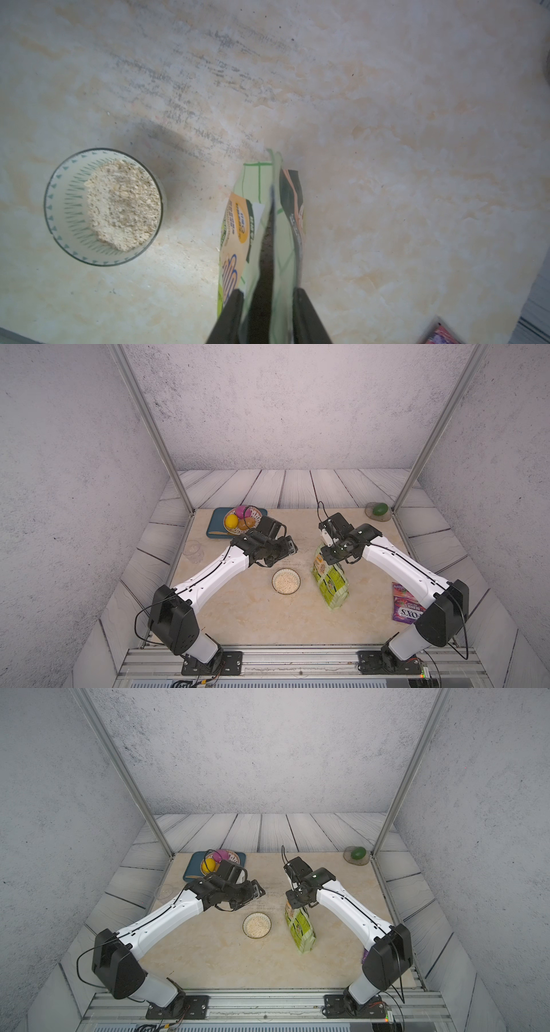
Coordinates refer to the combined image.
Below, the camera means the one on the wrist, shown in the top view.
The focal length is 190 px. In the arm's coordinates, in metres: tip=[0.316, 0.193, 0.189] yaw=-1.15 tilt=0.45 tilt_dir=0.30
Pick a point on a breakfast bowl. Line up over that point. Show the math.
Breakfast bowl: pixel (64, 208)
Spot straight below the gripper: (266, 218)
Offset right in the picture ~ -0.215 m
Offset up in the picture ~ 0.021 m
Picture right, in the arm's axes = (cos(yaw), sin(yaw)) = (cos(-1.15), sin(-1.15)) = (0.408, -0.913)
Picture up, in the arm's axes = (-sin(yaw), cos(yaw)) = (0.913, 0.408)
Move = offset right * picture right + offset up * picture up = -0.215 * (0.408, -0.913) + 0.021 * (0.913, 0.408) = (-0.069, 0.205) m
Target = tip + move = (0.316, 0.193) + (-0.069, 0.205) = (0.247, 0.398) m
Length of the move = sqrt((-0.069)**2 + 0.205**2) = 0.216 m
Lined up before the move (within 0.02 m)? 0.216 >= 0.02, so no
